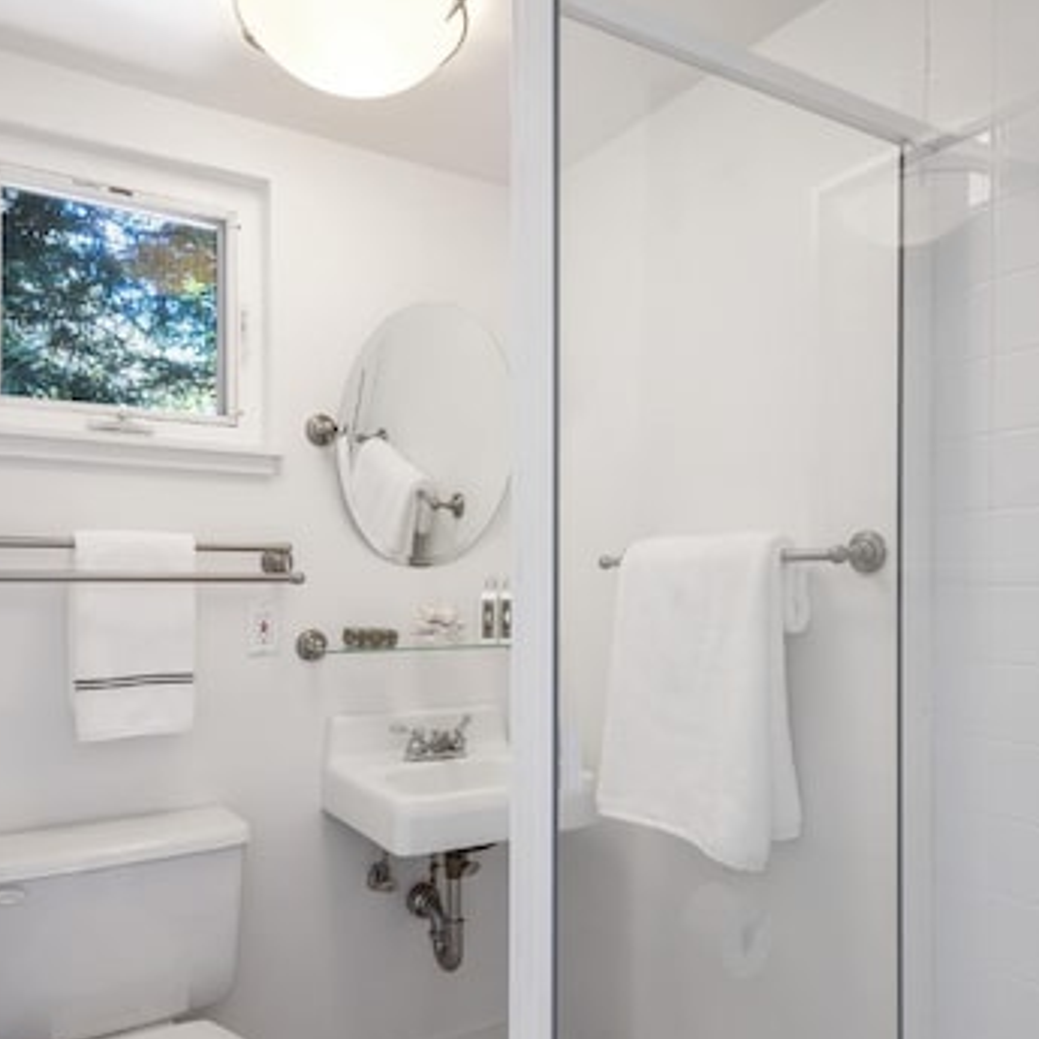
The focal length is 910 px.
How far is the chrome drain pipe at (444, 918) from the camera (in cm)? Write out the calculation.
Endpoints: (466, 849), (443, 971)
True span ≈ 29.5 cm
Apparent span = sqrt((466 - 443)^2 + (971 - 849)^2) = 124 px
Depth = focal length * true span / apparent span = 910 * 29.5 / 124 = 216.5 cm
